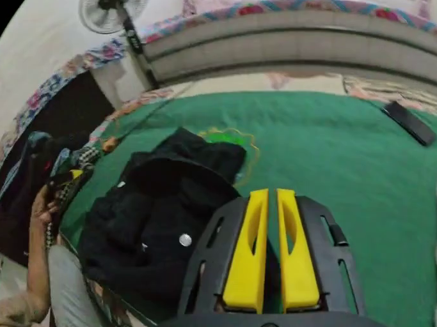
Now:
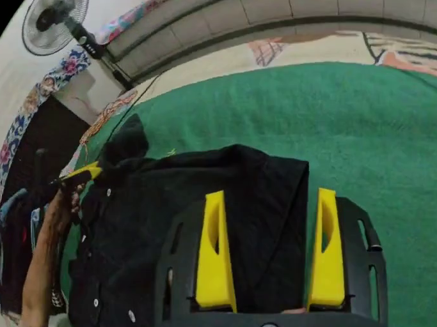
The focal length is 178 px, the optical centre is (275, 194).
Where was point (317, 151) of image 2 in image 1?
[302, 131]
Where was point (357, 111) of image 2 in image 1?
[326, 116]
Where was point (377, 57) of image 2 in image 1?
[347, 91]
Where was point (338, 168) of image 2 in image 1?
[313, 138]
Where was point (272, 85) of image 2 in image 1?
[281, 100]
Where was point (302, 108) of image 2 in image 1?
[297, 112]
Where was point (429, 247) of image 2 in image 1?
[362, 173]
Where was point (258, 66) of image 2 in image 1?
[271, 89]
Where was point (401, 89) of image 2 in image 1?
[355, 107]
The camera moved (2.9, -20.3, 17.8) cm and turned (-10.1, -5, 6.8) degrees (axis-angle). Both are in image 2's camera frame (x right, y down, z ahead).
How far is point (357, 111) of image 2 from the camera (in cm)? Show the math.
In image 1: (326, 116)
Lens distortion: too large to triangulate
Depth ~ 25.4 cm
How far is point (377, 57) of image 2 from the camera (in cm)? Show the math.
In image 1: (347, 91)
Lens distortion: too large to triangulate
Depth ~ 30.7 cm
